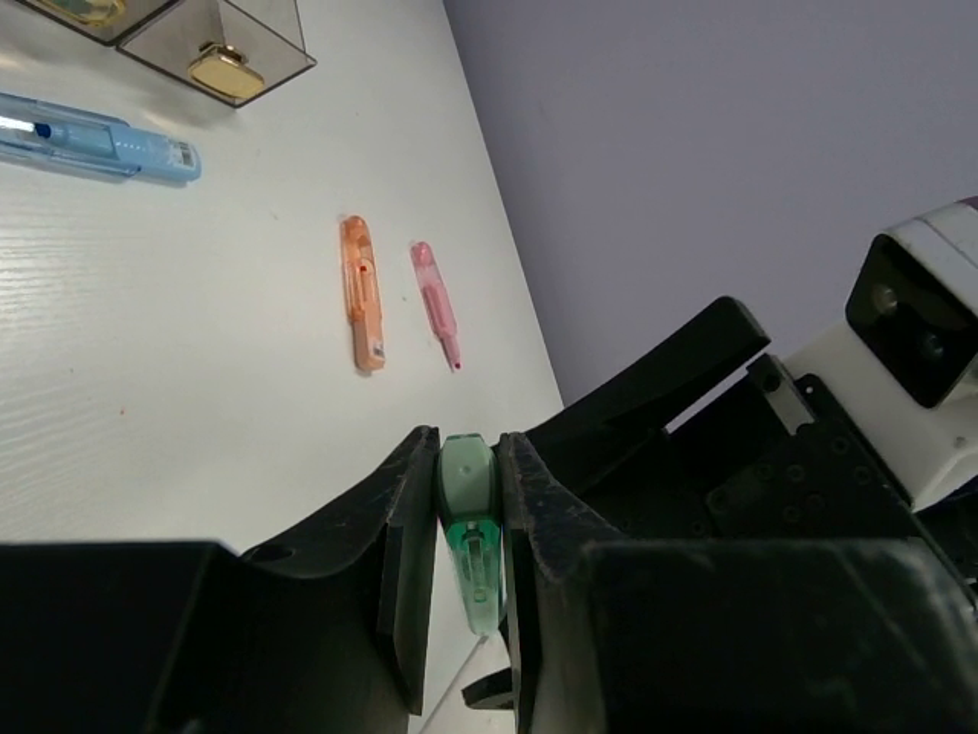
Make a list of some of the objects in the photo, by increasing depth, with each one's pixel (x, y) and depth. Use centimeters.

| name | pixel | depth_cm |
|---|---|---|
| blue highlighter | [43, 133] | 25.0 |
| clear plastic box | [234, 54] | 31.8 |
| orange highlighter | [362, 302] | 42.6 |
| pink highlighter | [433, 289] | 52.7 |

